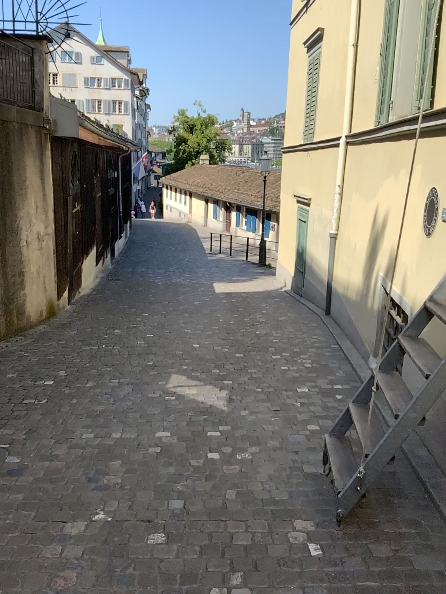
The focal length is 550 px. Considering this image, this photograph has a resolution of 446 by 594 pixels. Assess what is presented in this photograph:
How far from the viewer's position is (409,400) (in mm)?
2486

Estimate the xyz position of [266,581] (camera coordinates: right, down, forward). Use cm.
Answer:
(18, 116, 223)

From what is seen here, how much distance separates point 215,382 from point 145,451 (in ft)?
5.05

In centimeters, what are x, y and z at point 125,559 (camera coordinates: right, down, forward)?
(-42, 114, 238)

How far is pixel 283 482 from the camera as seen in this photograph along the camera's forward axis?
3.09 meters

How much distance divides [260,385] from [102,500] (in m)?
2.24

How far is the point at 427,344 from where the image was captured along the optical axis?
10.7ft

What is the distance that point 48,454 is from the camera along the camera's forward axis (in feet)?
11.3

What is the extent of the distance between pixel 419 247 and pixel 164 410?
2265 millimetres

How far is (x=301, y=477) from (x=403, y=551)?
797mm

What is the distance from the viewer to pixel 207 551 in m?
2.44

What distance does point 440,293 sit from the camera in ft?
9.16

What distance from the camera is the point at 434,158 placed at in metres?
3.84

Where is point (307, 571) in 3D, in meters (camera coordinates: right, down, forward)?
(0.35, 1.15, 2.30)

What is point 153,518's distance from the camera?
2708 mm

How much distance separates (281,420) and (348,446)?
0.96 meters

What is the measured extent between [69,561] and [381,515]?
149cm

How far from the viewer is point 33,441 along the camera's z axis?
3661mm
